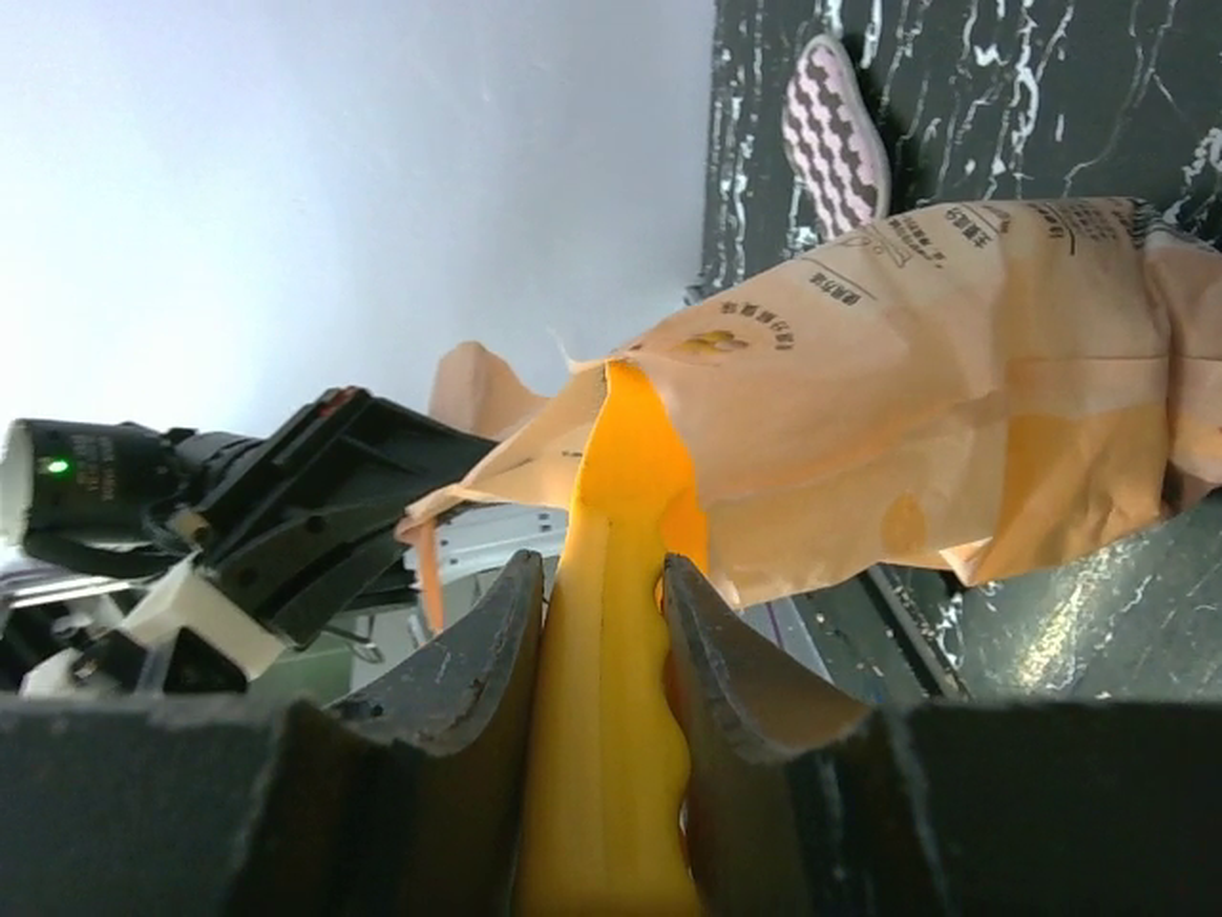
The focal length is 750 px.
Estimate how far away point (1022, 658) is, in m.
0.382
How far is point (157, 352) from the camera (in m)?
0.823
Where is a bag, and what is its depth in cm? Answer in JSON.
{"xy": [969, 390], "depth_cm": 21.6}
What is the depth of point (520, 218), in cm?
79.8
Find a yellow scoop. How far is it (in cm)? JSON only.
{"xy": [608, 753], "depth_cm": 9.3}
